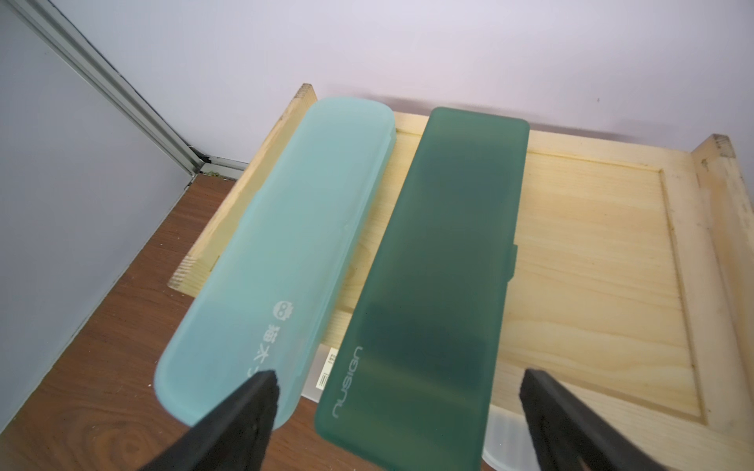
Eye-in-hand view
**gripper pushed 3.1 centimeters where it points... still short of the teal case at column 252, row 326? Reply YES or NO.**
YES.

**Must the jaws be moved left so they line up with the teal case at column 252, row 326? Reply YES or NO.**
YES.

